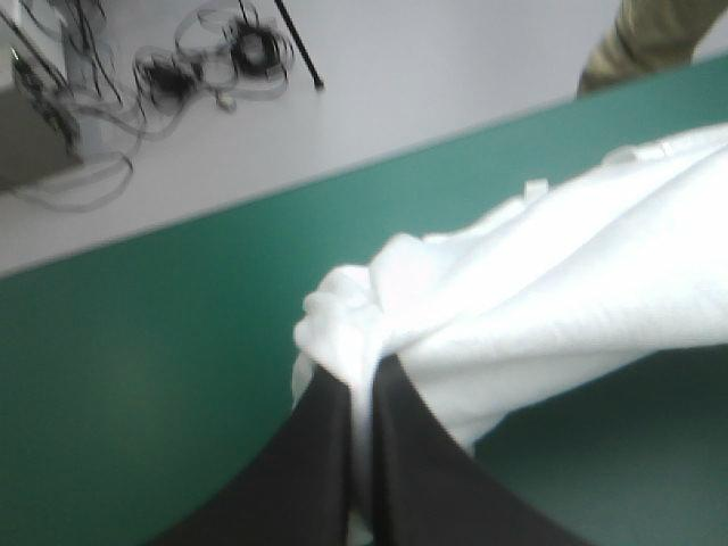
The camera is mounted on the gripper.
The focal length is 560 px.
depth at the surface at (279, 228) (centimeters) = 45
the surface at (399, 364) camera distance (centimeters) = 11
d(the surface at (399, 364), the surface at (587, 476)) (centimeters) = 27
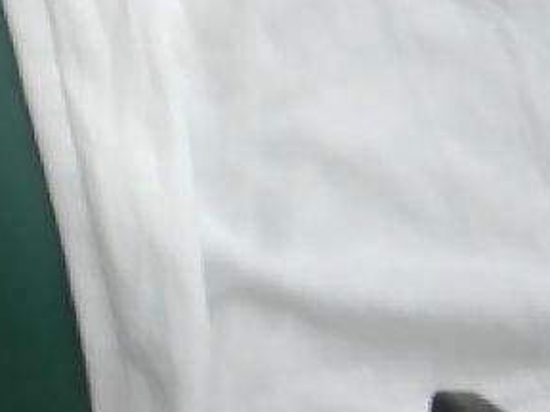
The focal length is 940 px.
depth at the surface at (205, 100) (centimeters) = 23
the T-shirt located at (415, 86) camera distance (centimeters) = 24
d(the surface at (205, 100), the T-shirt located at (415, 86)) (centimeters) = 5
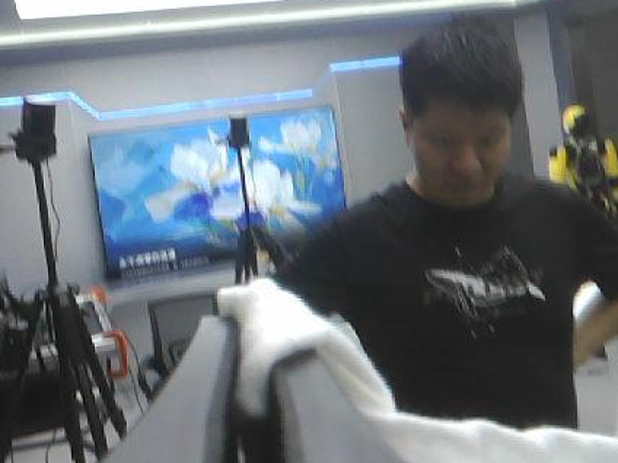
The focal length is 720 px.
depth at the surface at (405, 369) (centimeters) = 102
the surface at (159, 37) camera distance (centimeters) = 426
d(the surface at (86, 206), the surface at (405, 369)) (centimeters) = 347
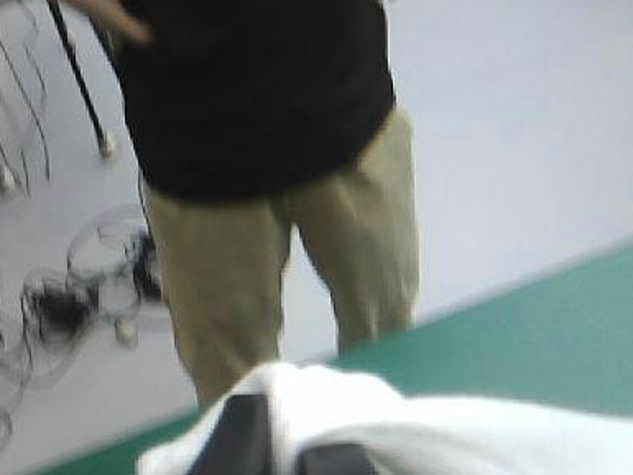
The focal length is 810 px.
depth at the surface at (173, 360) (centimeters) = 203
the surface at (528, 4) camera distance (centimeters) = 286
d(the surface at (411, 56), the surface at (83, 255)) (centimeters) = 126
